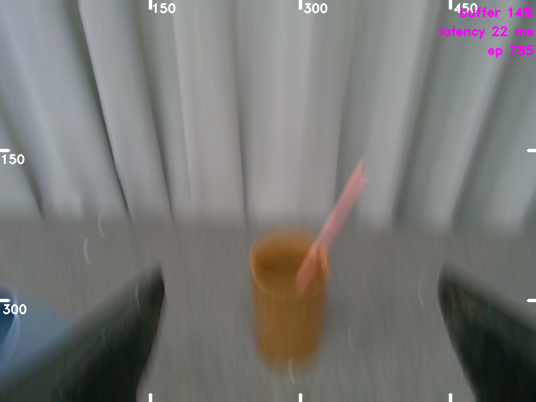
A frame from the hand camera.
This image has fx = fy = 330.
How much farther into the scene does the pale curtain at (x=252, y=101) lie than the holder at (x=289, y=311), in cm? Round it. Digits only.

22

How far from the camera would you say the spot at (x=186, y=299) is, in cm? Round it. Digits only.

46

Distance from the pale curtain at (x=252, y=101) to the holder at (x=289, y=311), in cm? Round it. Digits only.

35

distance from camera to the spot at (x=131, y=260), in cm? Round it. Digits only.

53

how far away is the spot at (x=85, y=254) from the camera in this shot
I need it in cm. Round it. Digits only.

55

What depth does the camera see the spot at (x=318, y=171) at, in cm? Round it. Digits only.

58

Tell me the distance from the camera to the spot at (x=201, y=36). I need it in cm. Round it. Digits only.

47

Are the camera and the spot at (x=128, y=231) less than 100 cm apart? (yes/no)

Yes.

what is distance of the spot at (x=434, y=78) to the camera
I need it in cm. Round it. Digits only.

53

